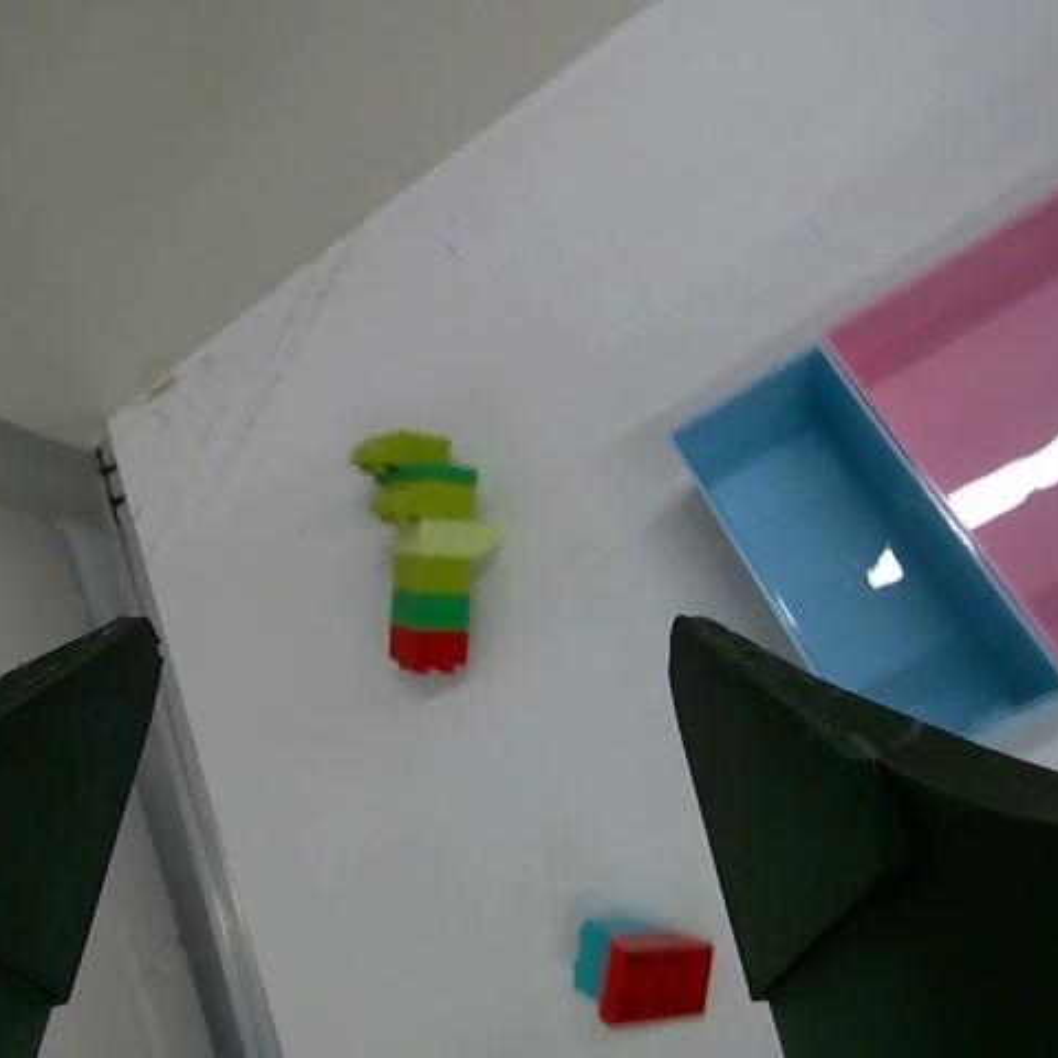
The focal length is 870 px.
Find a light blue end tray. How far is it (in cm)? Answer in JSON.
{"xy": [878, 585], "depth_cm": 39.2}
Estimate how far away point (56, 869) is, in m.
0.114
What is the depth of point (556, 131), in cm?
53.0
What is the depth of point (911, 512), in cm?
36.8
